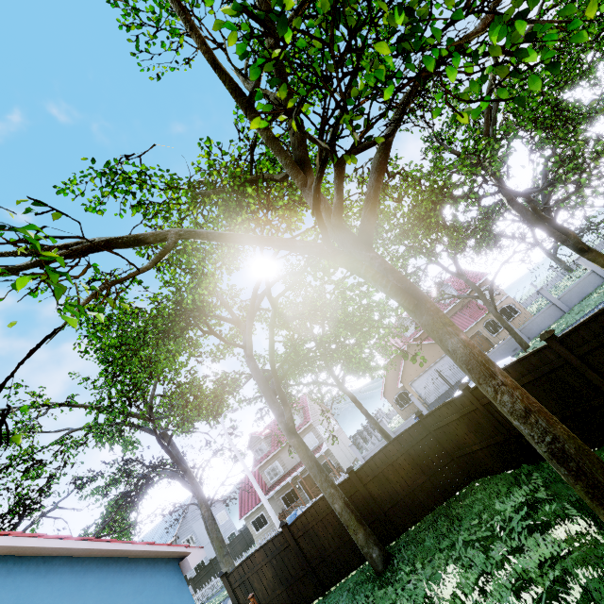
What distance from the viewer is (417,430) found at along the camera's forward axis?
10.7 meters

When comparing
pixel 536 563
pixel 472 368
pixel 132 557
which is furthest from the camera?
pixel 132 557

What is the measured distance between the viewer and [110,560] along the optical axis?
22.4 ft

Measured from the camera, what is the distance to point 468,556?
6.65m

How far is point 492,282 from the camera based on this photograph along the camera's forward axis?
75.8 feet

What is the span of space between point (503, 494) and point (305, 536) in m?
7.13

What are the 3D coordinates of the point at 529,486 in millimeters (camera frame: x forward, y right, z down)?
(7238, 5463, 4422)

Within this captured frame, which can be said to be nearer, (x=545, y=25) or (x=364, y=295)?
(x=545, y=25)

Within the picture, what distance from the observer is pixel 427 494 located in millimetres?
10234

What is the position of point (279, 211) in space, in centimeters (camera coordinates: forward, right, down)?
(819, -60, -244)

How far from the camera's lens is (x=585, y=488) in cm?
370

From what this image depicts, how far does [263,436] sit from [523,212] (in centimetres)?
3087

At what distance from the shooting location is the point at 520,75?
2.63 m

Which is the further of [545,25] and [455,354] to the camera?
[455,354]

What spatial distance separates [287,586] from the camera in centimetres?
1108

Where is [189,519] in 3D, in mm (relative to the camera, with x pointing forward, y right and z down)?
(39094, -14599, 28160)

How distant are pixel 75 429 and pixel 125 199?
28.9 metres

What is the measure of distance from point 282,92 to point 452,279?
41205mm

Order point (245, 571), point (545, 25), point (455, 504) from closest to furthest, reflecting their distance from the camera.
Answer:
1. point (545, 25)
2. point (455, 504)
3. point (245, 571)

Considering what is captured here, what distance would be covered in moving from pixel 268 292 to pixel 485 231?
1419 cm

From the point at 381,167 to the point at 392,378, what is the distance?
33.6 meters

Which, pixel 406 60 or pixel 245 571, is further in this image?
pixel 245 571

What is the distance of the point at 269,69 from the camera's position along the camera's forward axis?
2.89 metres
